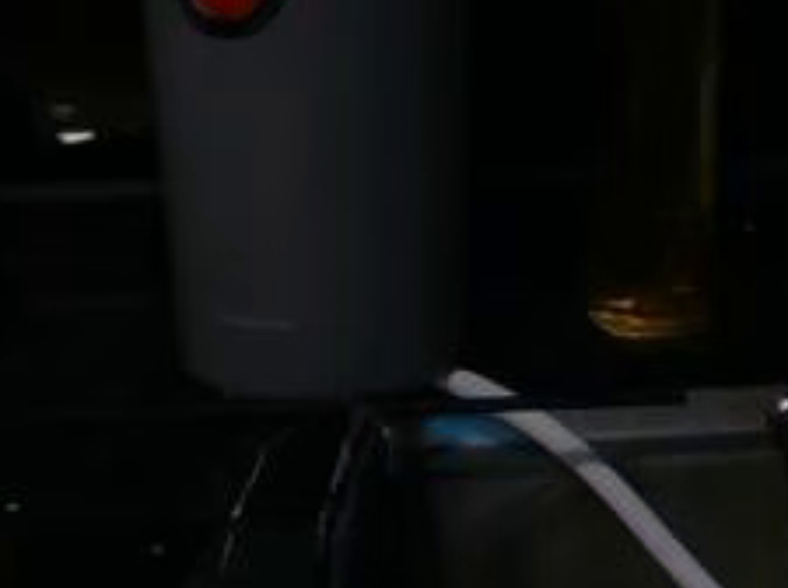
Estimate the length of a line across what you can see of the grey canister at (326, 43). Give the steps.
Physical size ≈ 11.0 cm
Edges: (151, 60), (461, 31)
Size in pixels = √((461 - 151)² + (60 - 31)²) = 311 px
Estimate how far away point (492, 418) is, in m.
0.545
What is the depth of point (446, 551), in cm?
49.7
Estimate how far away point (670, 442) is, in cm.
54.8
